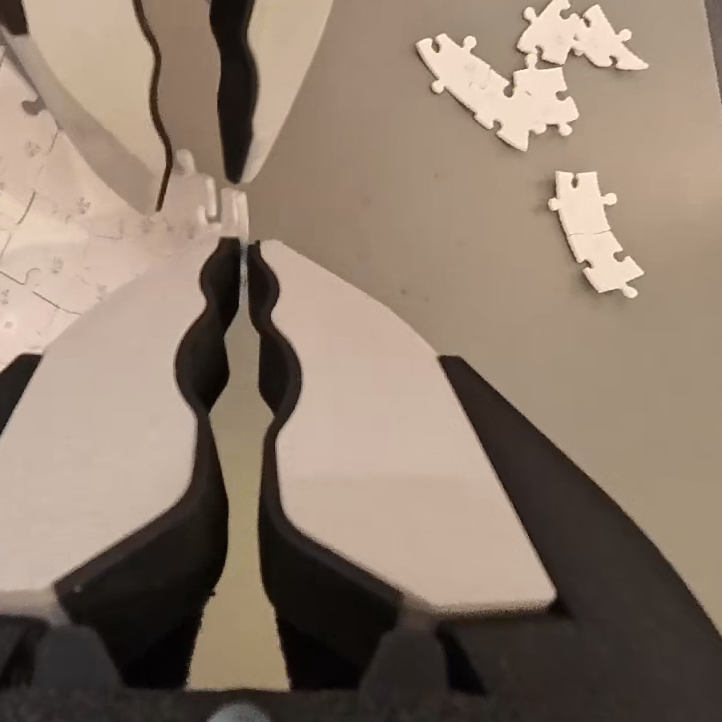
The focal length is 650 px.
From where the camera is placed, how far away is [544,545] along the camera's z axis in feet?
0.248

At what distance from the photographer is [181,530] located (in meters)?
0.069

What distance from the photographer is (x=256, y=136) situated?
5.83 inches

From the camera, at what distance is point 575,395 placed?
0.996 feet

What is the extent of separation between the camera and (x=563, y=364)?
0.995 feet
